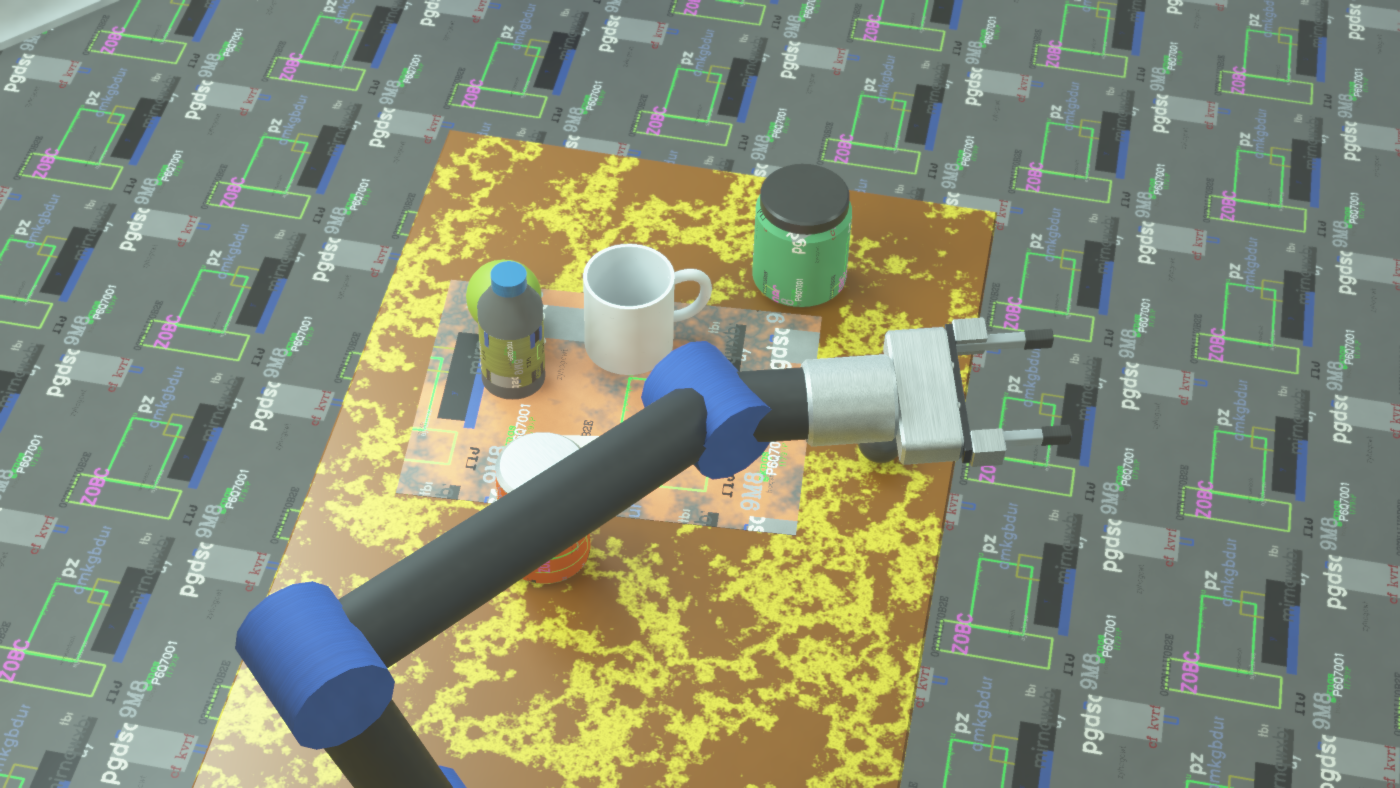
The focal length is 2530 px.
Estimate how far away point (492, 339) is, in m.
2.136
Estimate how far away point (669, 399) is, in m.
1.812
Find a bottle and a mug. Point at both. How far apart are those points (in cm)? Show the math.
Bottle: pixel (511, 334), depth: about 212.6 cm
Mug: pixel (634, 307), depth: about 214.9 cm
Gap in the image plane: about 10.5 cm
Depth gap = 214.9 - 212.6 = 2.3 cm
Distance = sqrt(gap in the image plane^2 + depth gap^2) = sqrt(10.5^2 + 2.3^2) = 10.7 cm
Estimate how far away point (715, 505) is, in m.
2.113
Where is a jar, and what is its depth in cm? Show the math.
Position in the image: (802, 235)
Edges: (798, 306), (806, 164)
Size in the image = sqrt((806 - 798)^2 + (306 - 164)^2) = 142 px
Real size: about 12.6 cm
Depth = focal length * real size / size in the image = 2530 * 12.6 / 142 = 224.5 cm
